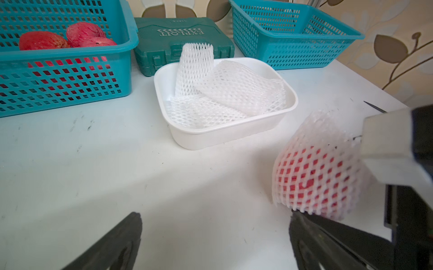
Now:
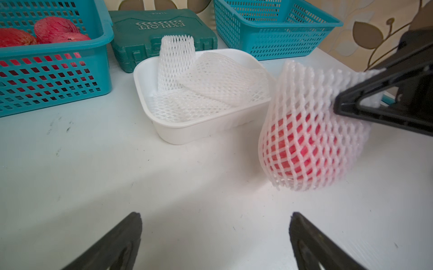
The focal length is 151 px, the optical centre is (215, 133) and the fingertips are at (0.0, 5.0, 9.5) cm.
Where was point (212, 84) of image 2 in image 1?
[229, 92]
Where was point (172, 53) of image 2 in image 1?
[192, 60]
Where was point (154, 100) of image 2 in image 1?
[171, 104]
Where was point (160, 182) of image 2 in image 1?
[171, 185]
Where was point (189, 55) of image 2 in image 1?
[208, 62]
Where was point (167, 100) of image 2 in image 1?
[184, 105]
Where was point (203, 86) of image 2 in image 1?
[220, 94]
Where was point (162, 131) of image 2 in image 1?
[178, 136]
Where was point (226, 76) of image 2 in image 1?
[243, 85]
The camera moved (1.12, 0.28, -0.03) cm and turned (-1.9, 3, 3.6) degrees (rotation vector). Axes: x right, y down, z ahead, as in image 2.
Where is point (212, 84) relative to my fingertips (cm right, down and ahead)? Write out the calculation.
Match in image 1: (229, 92)
Lens distortion: small
With the camera's turn undone = (229, 92) rotated by (1.9, -3, -3.6) degrees = (218, 86)
Parallax in x = 218 - 212 = 6 px, too small to triangulate
Depth by eye ≈ 26.4 cm
Right of the camera ≈ -0.7 cm
Down from the camera ≈ -8.1 cm
From the fingertips = (right, down, depth) - fingertips = (-0.7, -8.1, 26.4) - (0.0, 5.0, 9.5) = (-0.7, -13.1, 16.9) cm
Between the fingers? no
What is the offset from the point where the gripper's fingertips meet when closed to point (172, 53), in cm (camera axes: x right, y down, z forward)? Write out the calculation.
Match in image 1: (192, 60)
Lens distortion: small
With the camera's turn undone = (192, 60) rotated by (1.9, -3, -3.6) degrees = (179, 55)
Parallax in x = 179 - 172 = 7 px, too small to triangulate
Depth by eye ≈ 25.3 cm
Right of the camera ≈ -7.3 cm
Down from the camera ≈ -12.6 cm
From the fingertips = (right, down, depth) - fingertips = (-7.3, -12.6, 25.3) - (0.0, 5.0, 9.5) = (-7.3, -17.6, 15.8) cm
Between the fingers? no
